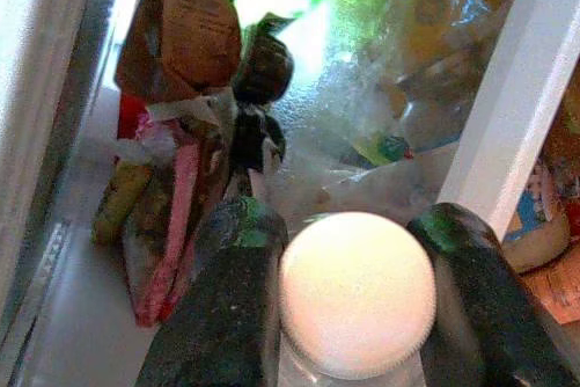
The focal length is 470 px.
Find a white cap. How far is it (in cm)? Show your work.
Pixel: (355, 272)
Edges: (357, 212), (357, 378)
Apparent span = 378 - 212 = 166 px
Actual span: about 2.9 cm
Depth = focal length * actual span / apparent span = 470 * 2.9 / 166 = 8.2 cm
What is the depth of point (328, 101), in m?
0.406
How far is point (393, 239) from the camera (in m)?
0.083
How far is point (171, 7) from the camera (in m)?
0.351
